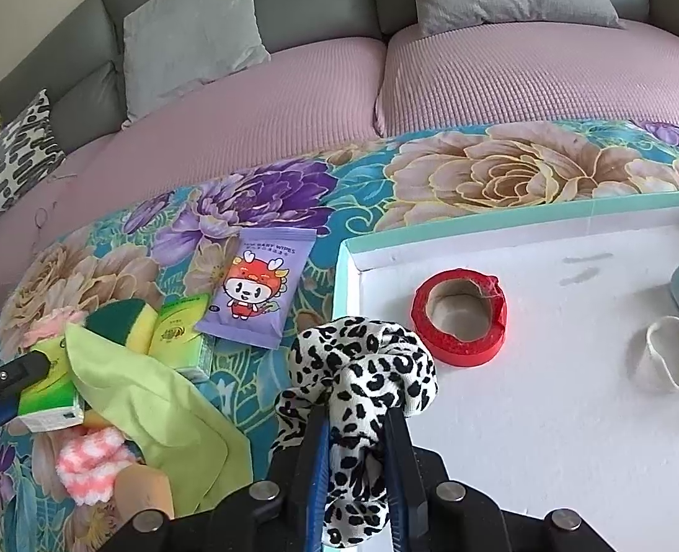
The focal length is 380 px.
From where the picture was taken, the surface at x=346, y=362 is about 5.1 in away.
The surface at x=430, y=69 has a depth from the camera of 18.5 in.
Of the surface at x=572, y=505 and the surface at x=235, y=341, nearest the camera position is the surface at x=572, y=505.
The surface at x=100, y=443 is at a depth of 7.9 in.
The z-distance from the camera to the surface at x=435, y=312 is 8.6 in.
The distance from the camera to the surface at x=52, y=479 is 9.0 in.
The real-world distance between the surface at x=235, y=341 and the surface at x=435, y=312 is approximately 5.2 in.
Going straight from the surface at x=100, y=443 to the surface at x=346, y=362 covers 7.7 in.
